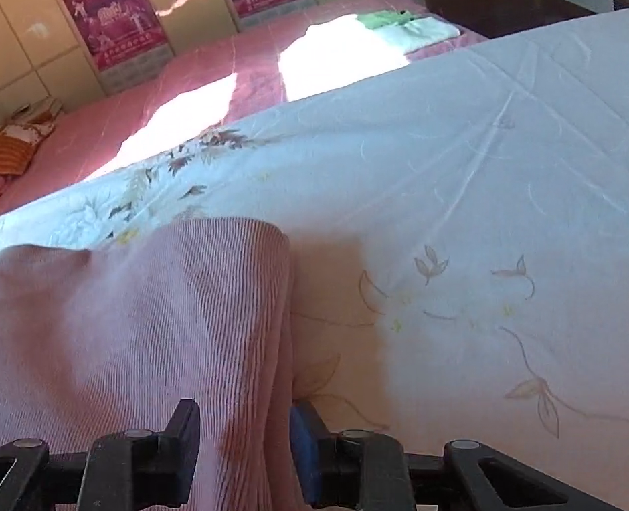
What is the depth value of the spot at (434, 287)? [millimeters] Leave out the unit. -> 248
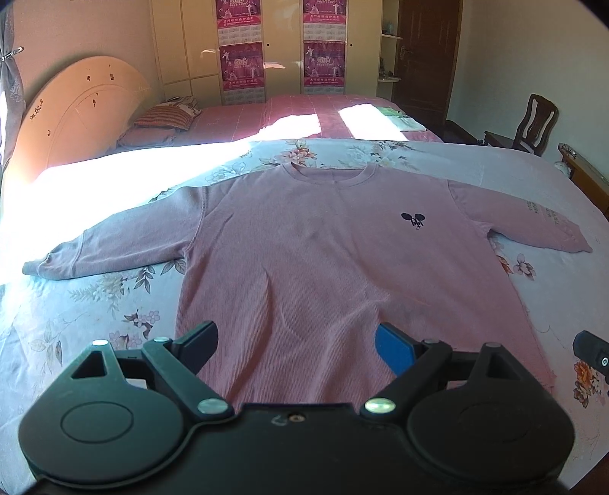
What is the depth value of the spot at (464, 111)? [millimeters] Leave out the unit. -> 2773
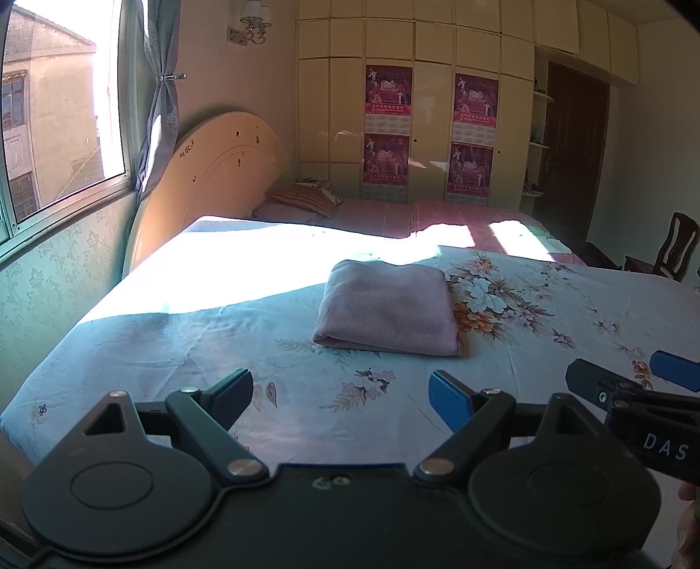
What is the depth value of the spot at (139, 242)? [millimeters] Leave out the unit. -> 1017
